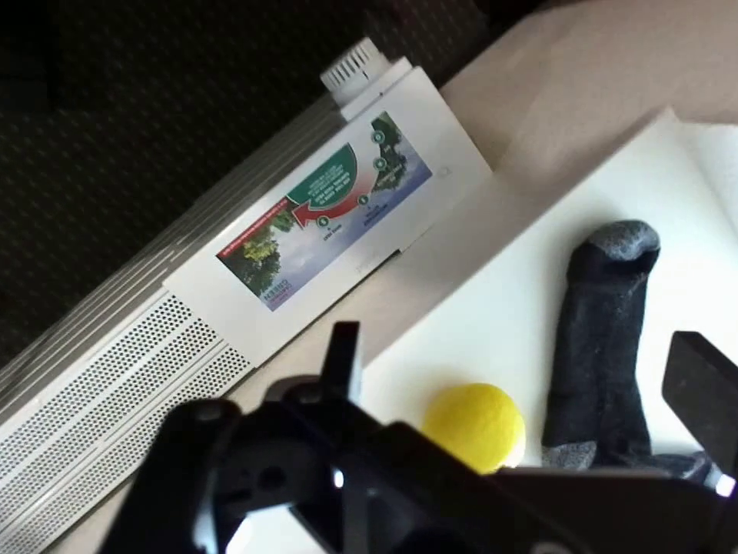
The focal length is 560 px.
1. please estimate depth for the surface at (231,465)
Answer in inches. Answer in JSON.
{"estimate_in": 4.1}
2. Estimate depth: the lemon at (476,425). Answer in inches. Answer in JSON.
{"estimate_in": 14.5}
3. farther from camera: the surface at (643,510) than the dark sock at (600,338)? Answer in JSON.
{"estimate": false}
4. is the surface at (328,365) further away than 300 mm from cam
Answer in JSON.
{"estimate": false}
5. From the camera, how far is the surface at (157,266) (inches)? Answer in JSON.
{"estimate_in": 25.8}
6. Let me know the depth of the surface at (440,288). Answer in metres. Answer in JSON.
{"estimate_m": 0.414}
